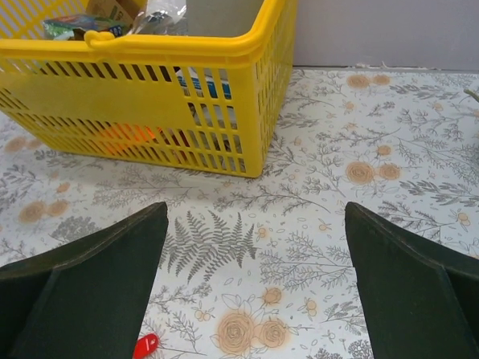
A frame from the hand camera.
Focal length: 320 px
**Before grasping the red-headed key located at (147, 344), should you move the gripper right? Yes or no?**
no

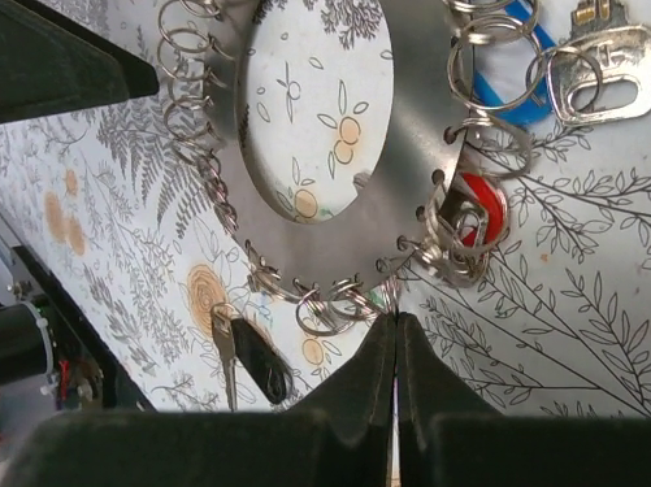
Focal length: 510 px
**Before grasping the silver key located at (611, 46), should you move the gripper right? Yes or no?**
yes

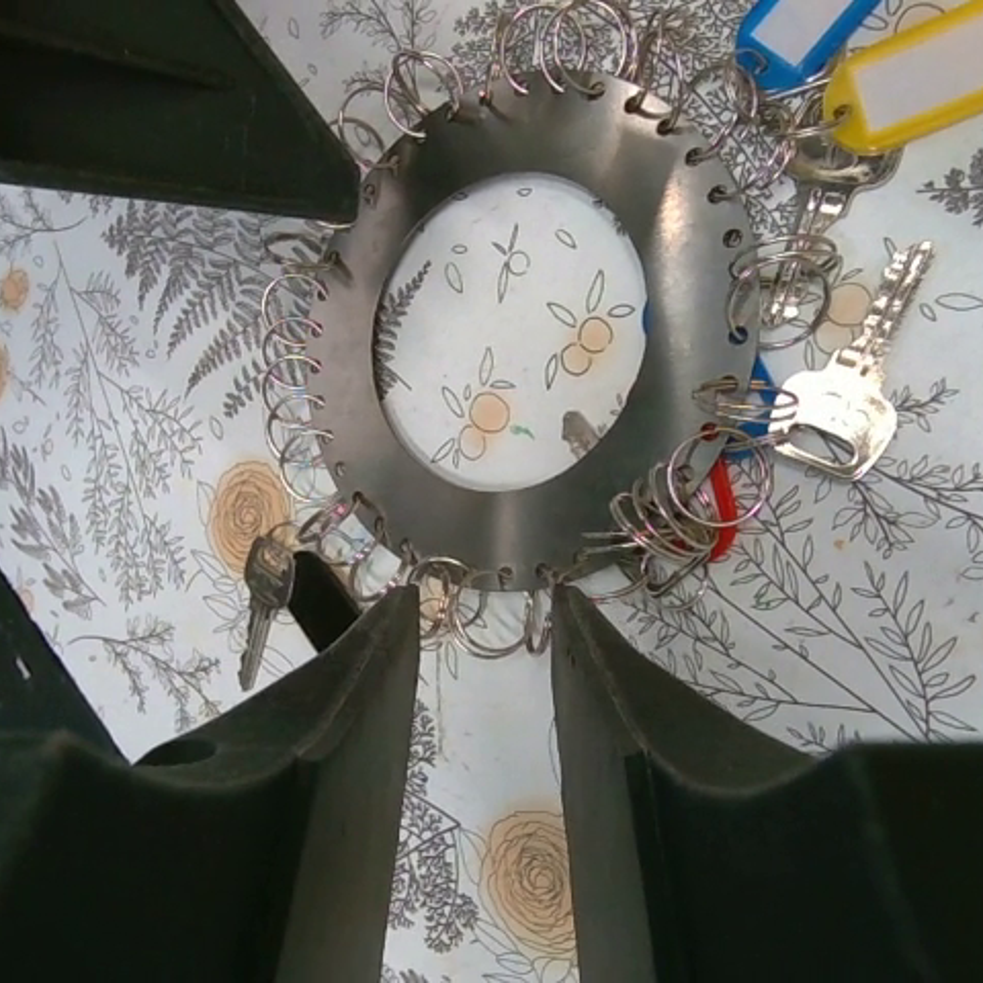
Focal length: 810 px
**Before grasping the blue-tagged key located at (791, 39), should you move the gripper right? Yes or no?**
yes

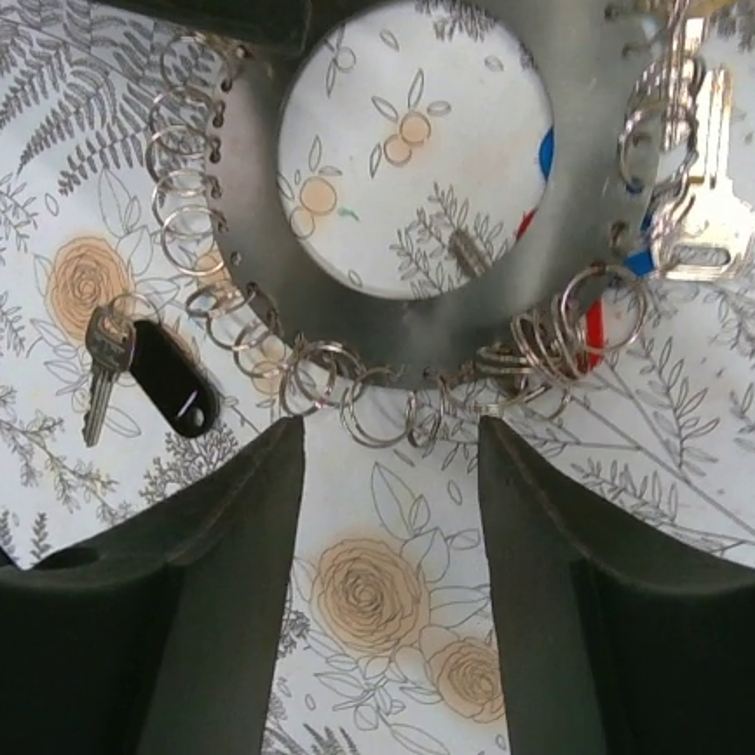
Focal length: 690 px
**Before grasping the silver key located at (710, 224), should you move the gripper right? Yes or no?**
yes

